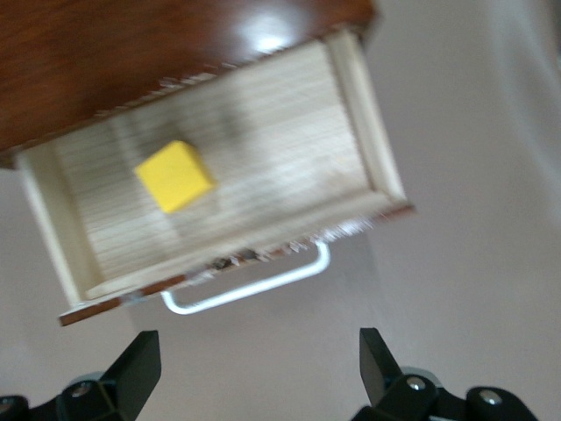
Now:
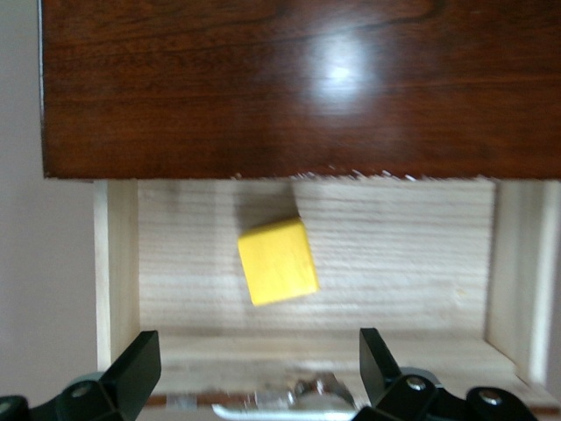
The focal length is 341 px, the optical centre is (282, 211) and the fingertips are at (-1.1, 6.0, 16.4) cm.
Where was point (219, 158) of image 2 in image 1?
[83, 104]
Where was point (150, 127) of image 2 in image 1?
[29, 100]
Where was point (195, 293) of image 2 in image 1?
[136, 234]
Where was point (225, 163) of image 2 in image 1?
[89, 106]
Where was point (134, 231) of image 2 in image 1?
[71, 202]
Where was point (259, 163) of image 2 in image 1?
[112, 97]
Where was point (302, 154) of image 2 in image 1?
[139, 79]
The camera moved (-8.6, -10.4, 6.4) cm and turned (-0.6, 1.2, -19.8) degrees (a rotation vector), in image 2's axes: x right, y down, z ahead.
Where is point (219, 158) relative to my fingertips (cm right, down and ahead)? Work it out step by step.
In image 1: (83, 104)
Lens distortion: small
With the camera's turn undone = (83, 104) rotated by (0.6, -1.2, 19.8) degrees = (122, 36)
Shift in y = 36 - 158 = -122 px
Pixels from centre = 36 - 211 = -175 px
Depth = (focal length * move down - pixels from centre * move ahead) / shift = (341 * (-10.4) - (-175) * 6.4) / (-122) = (-3546.4 - (-1120)) / (-122) = -2426.4 / (-122) = 19.9 cm
Right of the camera = (x - centre x) * depth / focal length = (219 - 282) * 19.9 / 341 = -3.7 cm
Down from the camera = (y - centre y) * depth / focal length = (158 - 211) * 19.9 / 341 = -3.1 cm
From the fingertips = (right, down, depth) - fingertips = (-3.7, -3.1, 19.9) - (-1.1, 6.0, 16.4) = (-2.6, -9.1, 3.5) cm
Between the fingers? no
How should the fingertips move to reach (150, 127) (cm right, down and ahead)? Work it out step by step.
In image 1: (29, 100)
Lens distortion: small
With the camera's turn undone = (29, 100) rotated by (0.6, -1.2, 19.8) degrees = (71, 12)
Shift in y = 12 - 127 = -115 px
Pixels from centre = 12 - 211 = -199 px
Depth = (focal length * move down - pixels from centre * move ahead) / shift = (341 * (-10.4) - (-199) * 6.4) / (-115) = (-3546.4 - (-1273.6)) / (-115) = -2272.8 / (-115) = 19.8 cm
Right of the camera = (x - centre x) * depth / focal length = (150 - 282) * 19.8 / 341 = -7.7 cm
Down from the camera = (y - centre y) * depth / focal length = (127 - 211) * 19.8 / 341 = -4.9 cm
From the fingertips = (right, down, depth) - fingertips = (-7.7, -4.9, 19.8) - (-1.1, 6.0, 16.4) = (-6.6, -10.9, 3.4) cm
Between the fingers? no
